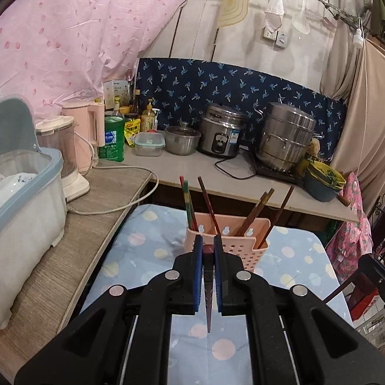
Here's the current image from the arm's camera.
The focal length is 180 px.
Given the blue dotted cloth located at <148, 237> and the steel steamer located at <287, 136>, the farther one from the lens is the steel steamer.
From where the picture was taken, the wooden counter located at <67, 255> is about 31.4 cm away.
Between the blender located at <65, 154> and the pink perforated utensil holder located at <231, 240>, the one closer to the camera is the pink perforated utensil holder.
In the real scene, the blender located at <65, 154> and the rice cooker located at <222, 130> are separated by 69.8 cm, point to point.
